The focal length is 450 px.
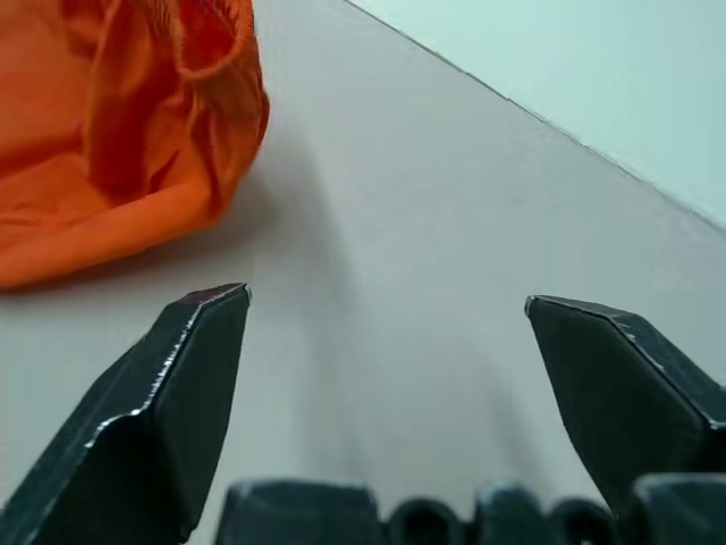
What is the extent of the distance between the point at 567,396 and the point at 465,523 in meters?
0.037

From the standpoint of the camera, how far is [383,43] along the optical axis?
36.5cm

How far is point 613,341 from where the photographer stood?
7.2cm

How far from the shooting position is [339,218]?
0.262 meters

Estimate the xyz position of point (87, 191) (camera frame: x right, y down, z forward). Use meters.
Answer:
(-0.150, -0.042, 0.246)

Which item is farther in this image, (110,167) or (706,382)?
(110,167)

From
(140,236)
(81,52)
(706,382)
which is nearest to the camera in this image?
(706,382)

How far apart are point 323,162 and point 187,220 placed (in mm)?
109

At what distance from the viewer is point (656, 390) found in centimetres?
6.3

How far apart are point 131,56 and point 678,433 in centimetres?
28.5

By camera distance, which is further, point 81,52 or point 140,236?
point 81,52

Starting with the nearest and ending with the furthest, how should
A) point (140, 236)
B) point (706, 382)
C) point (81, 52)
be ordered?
point (706, 382) → point (140, 236) → point (81, 52)

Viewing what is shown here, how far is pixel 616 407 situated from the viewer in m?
0.071

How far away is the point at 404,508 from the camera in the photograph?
6.0 centimetres

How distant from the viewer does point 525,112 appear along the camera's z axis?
33.4 cm

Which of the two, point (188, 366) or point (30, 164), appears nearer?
point (188, 366)

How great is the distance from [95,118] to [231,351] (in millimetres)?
215

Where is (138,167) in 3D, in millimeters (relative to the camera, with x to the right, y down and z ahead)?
(-125, -56, 253)

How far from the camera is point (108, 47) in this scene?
0.792 feet

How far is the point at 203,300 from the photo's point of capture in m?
0.080

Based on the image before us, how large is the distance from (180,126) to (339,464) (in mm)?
196

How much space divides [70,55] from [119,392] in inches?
12.93

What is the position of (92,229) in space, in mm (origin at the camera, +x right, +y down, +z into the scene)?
(-127, -18, 212)
